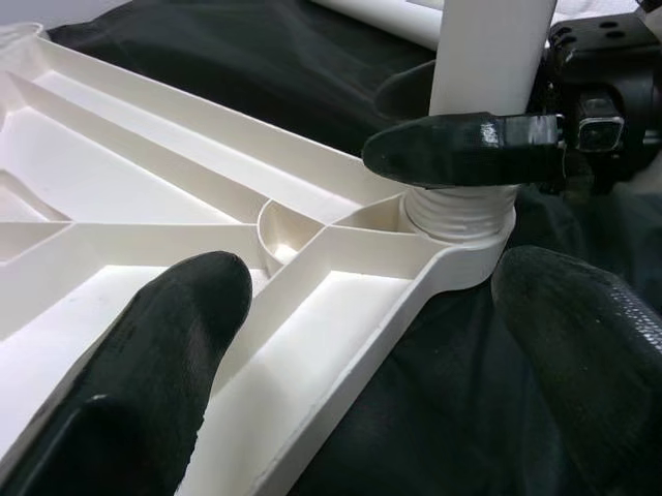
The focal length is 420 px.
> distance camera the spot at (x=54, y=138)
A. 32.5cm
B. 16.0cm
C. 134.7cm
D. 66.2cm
A. 32.5cm
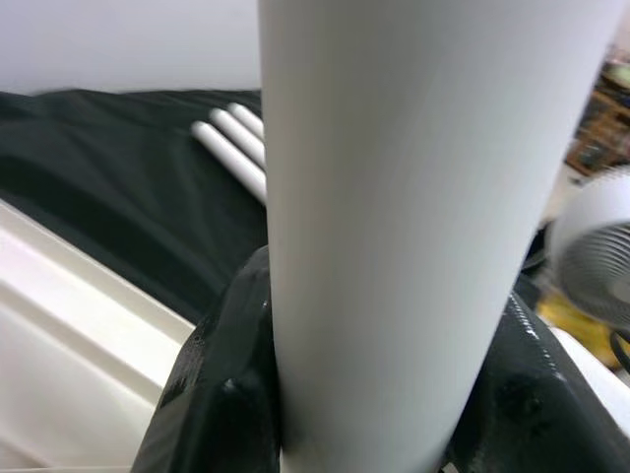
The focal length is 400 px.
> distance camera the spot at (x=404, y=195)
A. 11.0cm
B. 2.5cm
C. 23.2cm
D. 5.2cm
D. 5.2cm
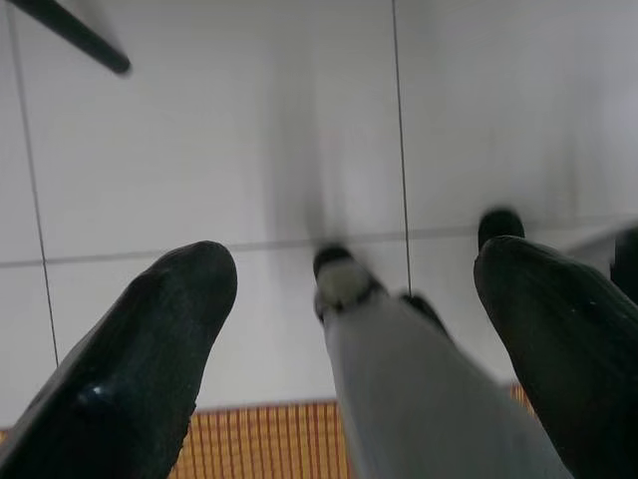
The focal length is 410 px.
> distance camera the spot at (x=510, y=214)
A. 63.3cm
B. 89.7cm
A. 63.3cm
